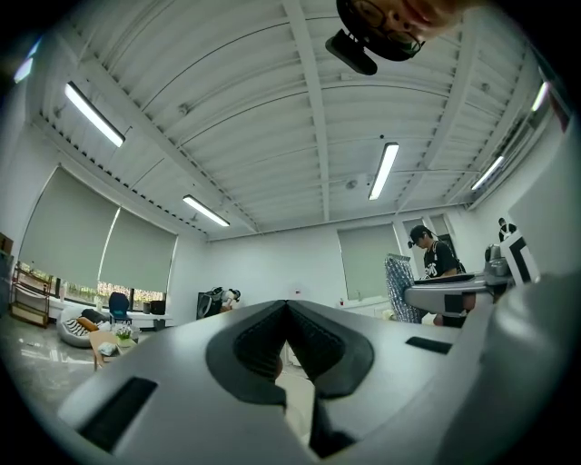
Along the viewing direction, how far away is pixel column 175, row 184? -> 2.0 m.
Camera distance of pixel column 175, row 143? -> 1.3 m.
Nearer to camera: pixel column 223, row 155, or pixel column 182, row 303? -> Pixel column 223, row 155.
